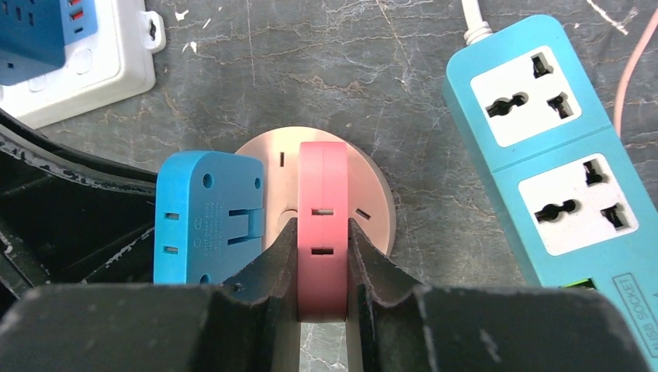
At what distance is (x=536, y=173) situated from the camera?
14.0cm

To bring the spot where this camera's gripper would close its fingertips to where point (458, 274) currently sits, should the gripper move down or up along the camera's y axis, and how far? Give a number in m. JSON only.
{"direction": "down", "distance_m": 0.030}

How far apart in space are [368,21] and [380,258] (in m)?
0.15

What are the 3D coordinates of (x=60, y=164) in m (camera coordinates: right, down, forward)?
(-0.090, -0.008, 0.112)

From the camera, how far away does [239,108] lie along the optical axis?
21.5 cm

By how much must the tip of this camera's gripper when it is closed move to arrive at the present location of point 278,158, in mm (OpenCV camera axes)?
(-23, -32, 24)

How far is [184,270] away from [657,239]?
0.18 meters

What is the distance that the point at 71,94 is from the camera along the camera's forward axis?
8.55 inches

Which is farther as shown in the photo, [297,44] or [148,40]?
[148,40]

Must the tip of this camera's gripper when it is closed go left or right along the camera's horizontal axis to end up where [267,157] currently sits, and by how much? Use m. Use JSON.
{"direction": "left", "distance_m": 0.030}

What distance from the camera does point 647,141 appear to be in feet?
0.51

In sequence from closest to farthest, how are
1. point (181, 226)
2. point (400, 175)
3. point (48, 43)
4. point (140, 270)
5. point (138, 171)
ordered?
1. point (181, 226)
2. point (140, 270)
3. point (138, 171)
4. point (400, 175)
5. point (48, 43)

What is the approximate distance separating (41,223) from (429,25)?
0.20 m

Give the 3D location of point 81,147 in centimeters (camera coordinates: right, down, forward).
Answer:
(-18.7, -3.0, 25.3)

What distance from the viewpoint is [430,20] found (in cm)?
18.2

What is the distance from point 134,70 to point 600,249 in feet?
0.87

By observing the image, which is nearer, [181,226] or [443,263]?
[181,226]

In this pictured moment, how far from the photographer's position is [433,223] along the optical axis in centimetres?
18.1

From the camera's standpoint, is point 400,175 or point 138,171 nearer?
point 138,171

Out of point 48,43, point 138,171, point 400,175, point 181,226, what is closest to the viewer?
point 181,226

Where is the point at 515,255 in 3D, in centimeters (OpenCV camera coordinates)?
(9.3, 3.4, 16.4)

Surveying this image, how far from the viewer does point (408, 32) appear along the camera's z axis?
185mm

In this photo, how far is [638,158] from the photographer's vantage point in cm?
15.5

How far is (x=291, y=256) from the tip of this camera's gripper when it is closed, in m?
0.05

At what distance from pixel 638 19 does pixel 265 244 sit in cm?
20.7

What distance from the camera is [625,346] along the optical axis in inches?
1.20

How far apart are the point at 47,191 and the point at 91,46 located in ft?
0.48
